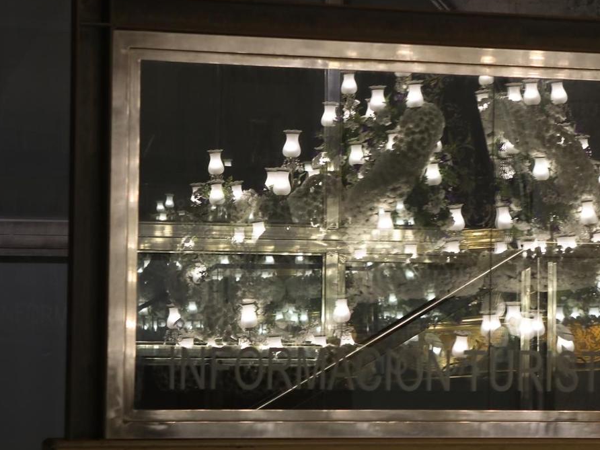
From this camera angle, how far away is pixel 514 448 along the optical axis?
21.1 feet

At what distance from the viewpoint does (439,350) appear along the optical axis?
21.7ft

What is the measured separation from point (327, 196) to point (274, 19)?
775 mm

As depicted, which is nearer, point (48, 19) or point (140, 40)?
point (140, 40)

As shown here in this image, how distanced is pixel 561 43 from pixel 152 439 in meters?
2.47

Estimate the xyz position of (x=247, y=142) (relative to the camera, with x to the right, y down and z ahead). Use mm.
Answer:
(-221, -347, 6488)

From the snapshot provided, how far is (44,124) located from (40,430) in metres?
2.04

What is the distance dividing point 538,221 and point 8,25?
4918 millimetres

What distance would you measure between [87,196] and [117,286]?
390mm

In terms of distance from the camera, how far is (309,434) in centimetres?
642

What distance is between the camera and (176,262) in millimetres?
6416

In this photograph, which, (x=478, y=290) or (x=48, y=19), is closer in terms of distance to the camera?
(x=478, y=290)

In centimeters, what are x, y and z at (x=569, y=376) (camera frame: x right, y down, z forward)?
(118, 66, 669)

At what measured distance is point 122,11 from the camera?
6.43m

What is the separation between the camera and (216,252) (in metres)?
6.46

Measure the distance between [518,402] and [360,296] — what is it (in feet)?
2.76

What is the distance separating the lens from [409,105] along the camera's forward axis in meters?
6.68

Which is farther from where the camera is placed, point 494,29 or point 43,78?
point 43,78

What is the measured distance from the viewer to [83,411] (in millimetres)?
6311

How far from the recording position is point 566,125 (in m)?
6.80

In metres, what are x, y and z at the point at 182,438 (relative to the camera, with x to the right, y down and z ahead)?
(-0.48, 0.88, 6.31)
